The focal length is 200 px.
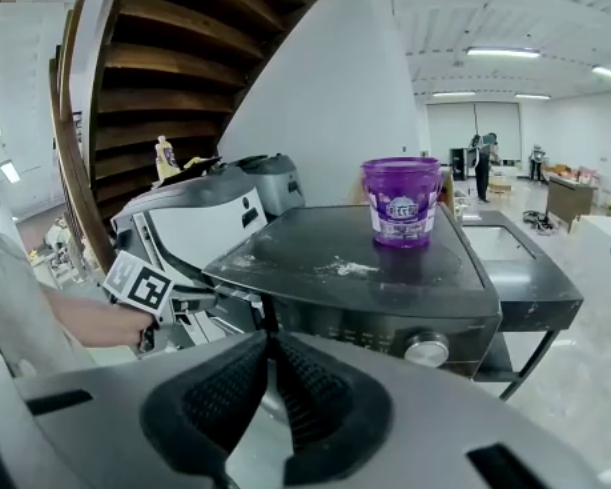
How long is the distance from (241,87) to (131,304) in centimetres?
201.2

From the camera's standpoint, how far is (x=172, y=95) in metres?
1.073

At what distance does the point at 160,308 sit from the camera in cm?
24.8

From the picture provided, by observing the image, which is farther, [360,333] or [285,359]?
[360,333]

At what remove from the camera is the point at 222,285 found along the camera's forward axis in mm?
432

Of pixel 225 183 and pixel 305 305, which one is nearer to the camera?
pixel 305 305

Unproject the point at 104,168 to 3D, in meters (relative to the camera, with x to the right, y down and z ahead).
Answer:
(-1.522, -0.587, 1.022)

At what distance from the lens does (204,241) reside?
2.233ft

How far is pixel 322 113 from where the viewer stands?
1.451 meters

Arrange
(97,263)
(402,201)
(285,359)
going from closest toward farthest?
1. (285,359)
2. (402,201)
3. (97,263)

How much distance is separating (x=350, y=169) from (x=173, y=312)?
1602 mm

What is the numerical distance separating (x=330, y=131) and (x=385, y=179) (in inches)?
53.05

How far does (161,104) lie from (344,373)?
1740 mm

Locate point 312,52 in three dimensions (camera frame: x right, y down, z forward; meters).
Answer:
(0.111, -1.533, 1.245)

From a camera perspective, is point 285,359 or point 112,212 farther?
point 112,212

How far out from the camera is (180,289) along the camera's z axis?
33.3 centimetres

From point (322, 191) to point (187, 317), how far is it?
4.616ft

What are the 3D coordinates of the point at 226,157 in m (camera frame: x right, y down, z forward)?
(-0.820, -0.932, 1.922)

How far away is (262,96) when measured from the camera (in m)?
1.531

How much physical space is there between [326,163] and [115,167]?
1.758 metres

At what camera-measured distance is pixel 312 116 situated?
148.5 cm

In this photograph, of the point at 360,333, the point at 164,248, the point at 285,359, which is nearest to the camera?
the point at 285,359

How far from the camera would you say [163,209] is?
2.041ft
